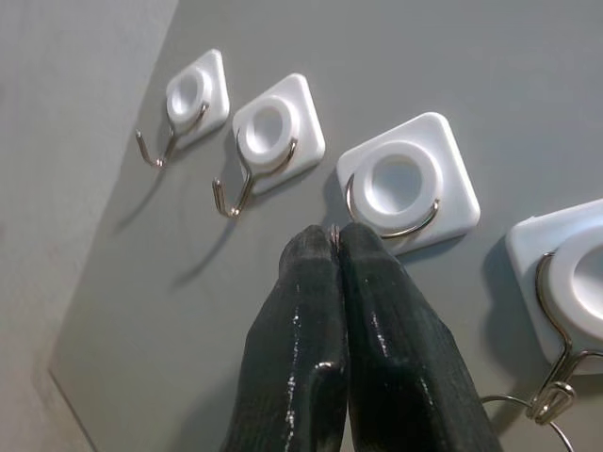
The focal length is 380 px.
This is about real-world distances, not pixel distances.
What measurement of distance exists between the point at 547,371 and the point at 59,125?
1.052 feet

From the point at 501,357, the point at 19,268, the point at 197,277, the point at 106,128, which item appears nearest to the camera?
the point at 501,357

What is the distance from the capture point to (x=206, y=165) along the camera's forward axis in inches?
7.61

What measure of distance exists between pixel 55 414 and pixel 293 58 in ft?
0.897

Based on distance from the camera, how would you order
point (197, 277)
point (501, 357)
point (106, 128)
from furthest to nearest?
point (106, 128)
point (197, 277)
point (501, 357)

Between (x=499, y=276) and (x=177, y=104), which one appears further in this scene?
(x=177, y=104)

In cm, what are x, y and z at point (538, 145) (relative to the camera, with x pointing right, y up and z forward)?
(6.9, 2.3, 11.0)

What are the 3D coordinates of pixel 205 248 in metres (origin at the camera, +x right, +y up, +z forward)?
(-0.046, -0.011, 0.187)

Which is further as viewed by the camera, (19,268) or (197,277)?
(19,268)

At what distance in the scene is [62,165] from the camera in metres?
0.271

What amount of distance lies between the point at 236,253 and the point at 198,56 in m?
0.112

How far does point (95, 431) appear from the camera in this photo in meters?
0.227

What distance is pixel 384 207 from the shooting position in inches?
5.08

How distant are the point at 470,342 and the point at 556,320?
0.080ft

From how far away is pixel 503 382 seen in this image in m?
0.108

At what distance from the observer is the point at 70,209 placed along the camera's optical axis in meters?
0.262

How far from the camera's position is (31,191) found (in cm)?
29.4

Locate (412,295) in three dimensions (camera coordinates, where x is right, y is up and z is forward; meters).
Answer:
(0.019, -0.012, 0.066)

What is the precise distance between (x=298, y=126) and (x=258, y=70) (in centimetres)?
4.3

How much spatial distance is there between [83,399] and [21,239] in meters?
0.141

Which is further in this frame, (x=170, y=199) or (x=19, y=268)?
(x=19, y=268)

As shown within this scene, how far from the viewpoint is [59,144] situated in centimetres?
27.6

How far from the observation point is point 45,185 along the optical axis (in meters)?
0.282
